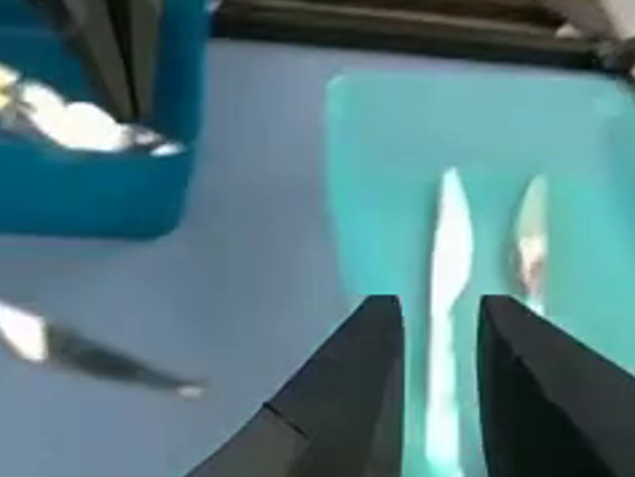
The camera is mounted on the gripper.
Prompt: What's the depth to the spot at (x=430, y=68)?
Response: 598 millimeters

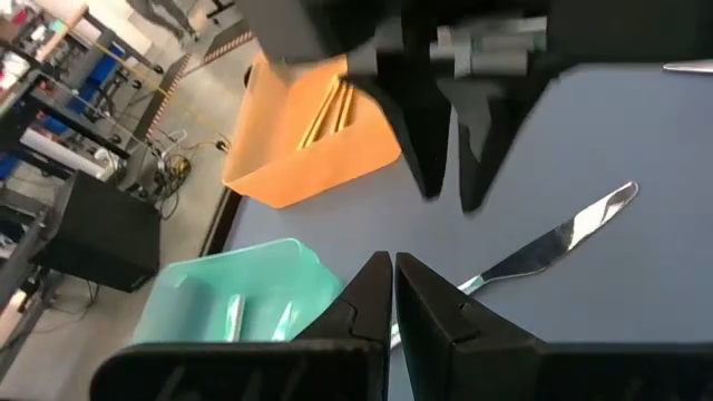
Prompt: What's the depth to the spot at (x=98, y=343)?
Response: 2100 millimeters

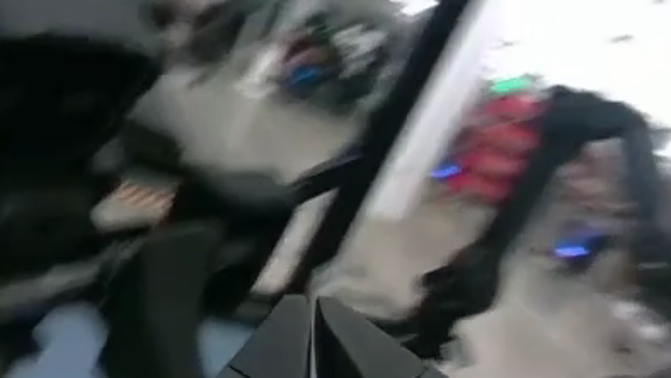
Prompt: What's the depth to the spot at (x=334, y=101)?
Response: 4561 millimeters

